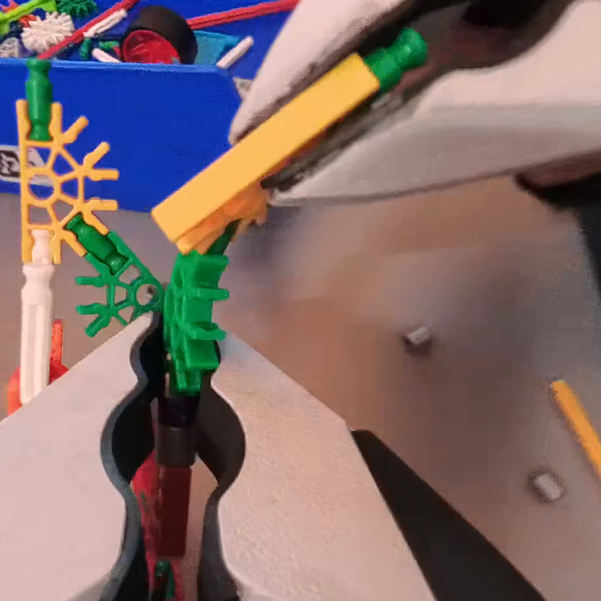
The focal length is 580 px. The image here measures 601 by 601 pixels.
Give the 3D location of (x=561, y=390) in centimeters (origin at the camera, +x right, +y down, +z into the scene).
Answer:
(10.0, 4.0, 25.6)

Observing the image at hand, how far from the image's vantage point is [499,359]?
10.63 inches

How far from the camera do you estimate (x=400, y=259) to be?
0.987 feet

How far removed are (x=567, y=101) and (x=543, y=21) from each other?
13 mm

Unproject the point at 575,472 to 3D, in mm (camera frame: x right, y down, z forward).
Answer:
(102, 69, 243)

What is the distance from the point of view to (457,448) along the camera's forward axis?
0.248 m

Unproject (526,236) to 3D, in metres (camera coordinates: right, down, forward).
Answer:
(0.099, -0.025, 0.306)

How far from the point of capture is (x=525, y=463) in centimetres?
24.5

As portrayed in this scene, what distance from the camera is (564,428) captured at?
0.829 feet

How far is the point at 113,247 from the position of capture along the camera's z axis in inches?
5.41

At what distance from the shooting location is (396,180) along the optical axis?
99 mm

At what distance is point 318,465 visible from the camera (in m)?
0.087

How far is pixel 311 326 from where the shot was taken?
0.281 metres
